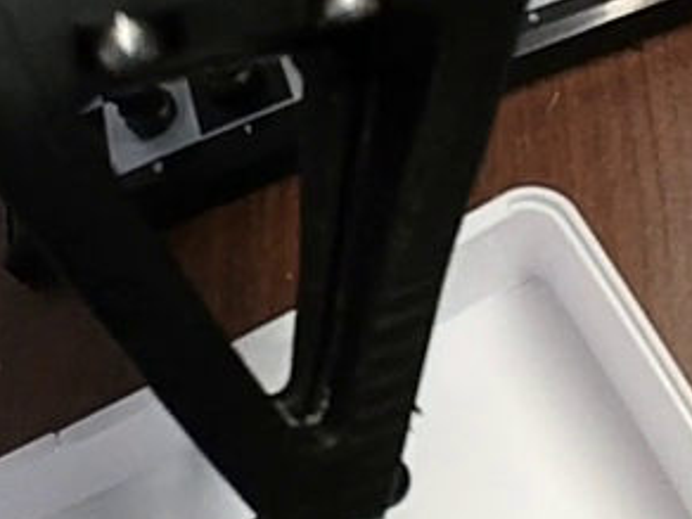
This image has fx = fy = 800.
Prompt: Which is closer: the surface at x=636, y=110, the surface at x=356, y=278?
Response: the surface at x=356, y=278

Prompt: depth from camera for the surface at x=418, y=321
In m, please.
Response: 0.089 m

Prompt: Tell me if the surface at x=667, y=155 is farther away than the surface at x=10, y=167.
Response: yes

